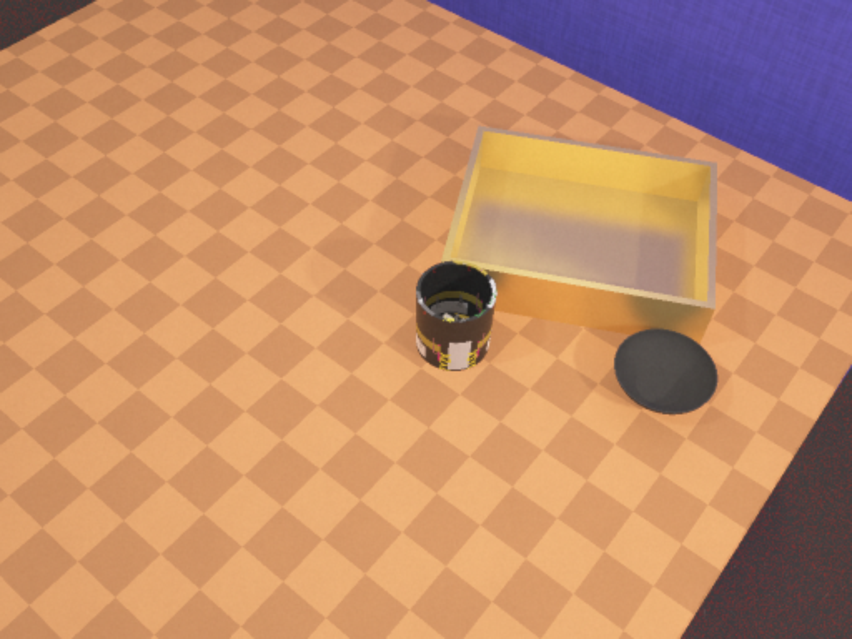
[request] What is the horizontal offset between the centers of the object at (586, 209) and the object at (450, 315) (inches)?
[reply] 6.9 inches
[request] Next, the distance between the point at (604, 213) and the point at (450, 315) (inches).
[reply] 8.3 inches
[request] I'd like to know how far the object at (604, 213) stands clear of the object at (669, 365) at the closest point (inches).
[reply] 0.3 inches
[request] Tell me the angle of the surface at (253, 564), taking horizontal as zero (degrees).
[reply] 0°
